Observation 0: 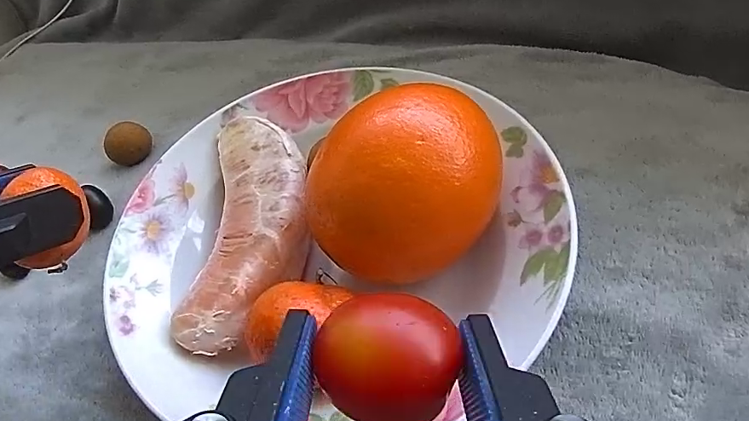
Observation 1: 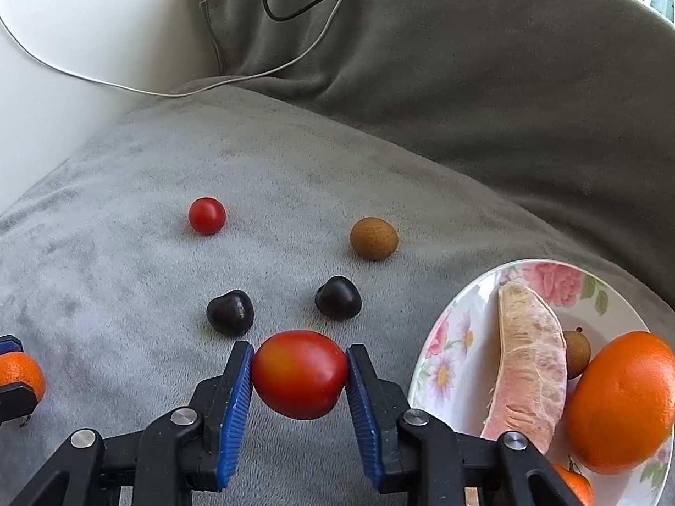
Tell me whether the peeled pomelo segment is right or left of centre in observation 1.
right
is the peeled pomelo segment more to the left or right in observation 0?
left
